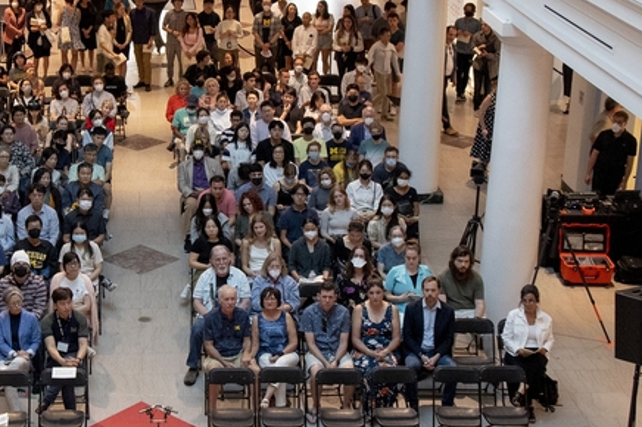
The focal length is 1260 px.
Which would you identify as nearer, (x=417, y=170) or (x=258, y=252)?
(x=258, y=252)

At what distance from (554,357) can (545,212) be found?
8.49 ft

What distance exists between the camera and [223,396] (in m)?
11.8

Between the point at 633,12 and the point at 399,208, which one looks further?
the point at 399,208

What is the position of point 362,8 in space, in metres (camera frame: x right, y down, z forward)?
(0.72, -3.58, 22.17)

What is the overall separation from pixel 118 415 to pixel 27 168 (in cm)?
434

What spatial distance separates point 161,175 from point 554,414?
317 inches

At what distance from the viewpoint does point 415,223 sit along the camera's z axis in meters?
13.8

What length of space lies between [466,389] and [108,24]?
39.2ft

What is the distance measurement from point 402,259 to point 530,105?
2022 millimetres

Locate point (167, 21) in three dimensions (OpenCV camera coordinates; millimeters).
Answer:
(-2694, -3378, 21966)

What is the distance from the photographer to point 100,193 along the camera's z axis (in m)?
14.5

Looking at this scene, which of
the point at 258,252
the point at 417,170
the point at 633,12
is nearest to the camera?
the point at 633,12

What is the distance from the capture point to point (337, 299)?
1226cm

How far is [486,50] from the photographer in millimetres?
21015

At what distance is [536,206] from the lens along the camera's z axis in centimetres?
1358

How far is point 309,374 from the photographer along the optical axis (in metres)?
11.6

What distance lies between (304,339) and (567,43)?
3609mm

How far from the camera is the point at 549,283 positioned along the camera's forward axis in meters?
15.3

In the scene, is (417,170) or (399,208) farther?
(417,170)

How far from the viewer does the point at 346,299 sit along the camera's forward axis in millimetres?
12589

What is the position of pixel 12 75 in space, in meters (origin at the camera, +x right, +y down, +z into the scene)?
(-5.11, -2.29, 20.52)

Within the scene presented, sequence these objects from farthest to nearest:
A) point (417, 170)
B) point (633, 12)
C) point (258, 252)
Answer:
point (417, 170) → point (258, 252) → point (633, 12)
